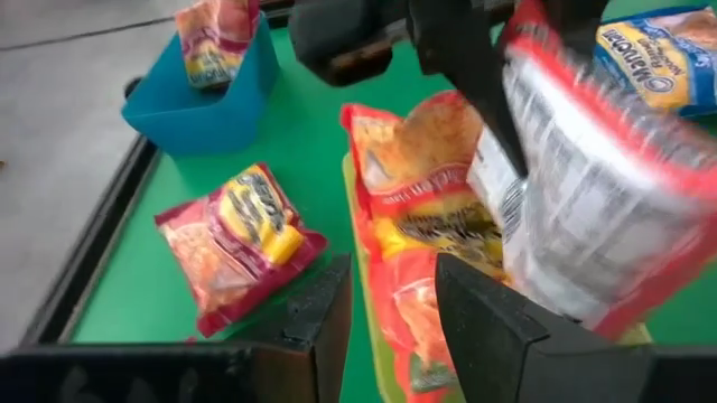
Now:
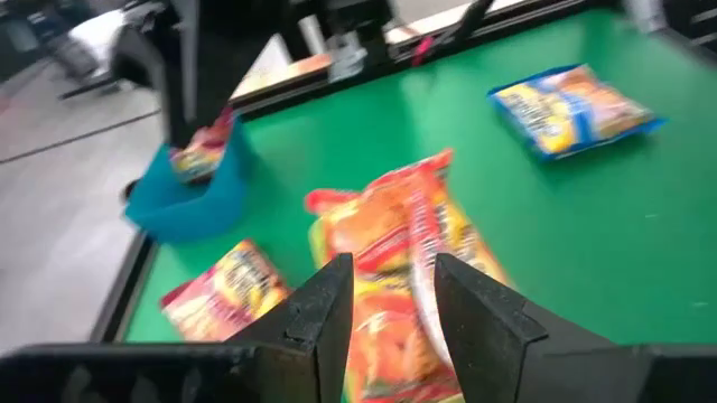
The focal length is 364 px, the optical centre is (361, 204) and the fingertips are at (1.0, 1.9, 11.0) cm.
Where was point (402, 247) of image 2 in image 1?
[450, 191]
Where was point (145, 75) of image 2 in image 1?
out of view
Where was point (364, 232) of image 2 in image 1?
[403, 163]
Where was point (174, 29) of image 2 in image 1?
out of view
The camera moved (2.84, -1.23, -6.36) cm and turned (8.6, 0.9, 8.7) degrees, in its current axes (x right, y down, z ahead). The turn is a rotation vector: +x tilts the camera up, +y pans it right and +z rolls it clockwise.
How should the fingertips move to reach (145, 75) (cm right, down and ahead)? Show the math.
In image 1: out of view, so can't triangulate
Estimated depth ≈ 25.1 cm
Right of the camera ≈ -15.1 cm
Down from the camera ≈ -9.0 cm
Offset = (right, down, depth) − fingertips = (-15.1, -9.0, 25.1) − (1.0, 1.9, 11.0) = (-16.1, -10.9, 14.1) cm
Is that point where the fingertips would close? no
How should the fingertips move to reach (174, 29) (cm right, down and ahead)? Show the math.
In image 1: out of view, so can't triangulate
Estimated depth ≈ 21.8 cm
Right of the camera ≈ -11.4 cm
Down from the camera ≈ -10.6 cm
Offset = (right, down, depth) − fingertips = (-11.4, -10.6, 21.8) − (1.0, 1.9, 11.0) = (-12.4, -12.5, 10.8) cm
Is that point where the fingertips would close? no
